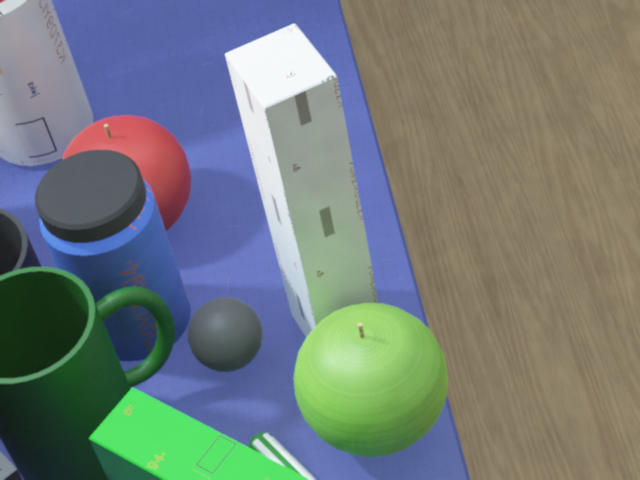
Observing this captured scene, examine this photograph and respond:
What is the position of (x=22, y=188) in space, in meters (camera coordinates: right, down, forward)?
(-0.198, -0.034, 0.958)

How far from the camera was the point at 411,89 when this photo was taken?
217.7 centimetres

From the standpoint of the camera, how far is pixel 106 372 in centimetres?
75.1

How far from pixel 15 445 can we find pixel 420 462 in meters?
0.216

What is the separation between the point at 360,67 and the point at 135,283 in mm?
1472

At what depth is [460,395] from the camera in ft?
5.898

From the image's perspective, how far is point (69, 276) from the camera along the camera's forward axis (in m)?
0.753

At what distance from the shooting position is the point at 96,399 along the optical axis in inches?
29.46

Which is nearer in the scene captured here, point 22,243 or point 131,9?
point 22,243

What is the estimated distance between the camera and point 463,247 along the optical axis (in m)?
1.956

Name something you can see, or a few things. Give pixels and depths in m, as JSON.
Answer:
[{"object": "ball", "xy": [225, 334], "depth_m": 0.802}, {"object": "box", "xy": [304, 173], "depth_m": 0.710}]

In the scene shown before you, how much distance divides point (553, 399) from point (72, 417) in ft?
3.666

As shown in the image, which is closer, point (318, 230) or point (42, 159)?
point (318, 230)

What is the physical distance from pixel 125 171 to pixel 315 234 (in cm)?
11.4

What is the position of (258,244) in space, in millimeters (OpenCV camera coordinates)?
(-38, 3, 894)

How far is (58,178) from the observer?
782 millimetres

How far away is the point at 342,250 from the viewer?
2.497 ft

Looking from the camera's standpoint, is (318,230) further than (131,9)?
No
